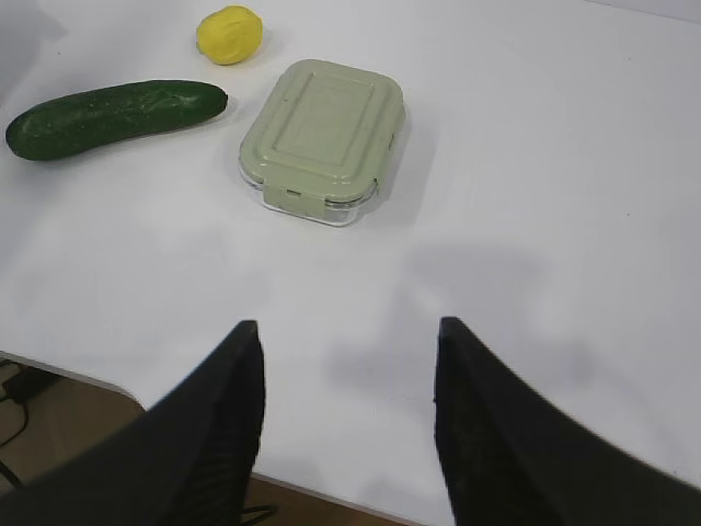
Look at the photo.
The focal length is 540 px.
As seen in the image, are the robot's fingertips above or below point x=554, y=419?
The robot's fingertips appear above point x=554, y=419 in the image.
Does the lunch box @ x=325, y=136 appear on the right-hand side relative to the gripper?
No.
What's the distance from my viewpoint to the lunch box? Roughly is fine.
The camera is separated from the lunch box by 390 mm.
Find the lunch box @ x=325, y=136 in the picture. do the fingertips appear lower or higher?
In the picture, the fingertips appear lower than the lunch box @ x=325, y=136.
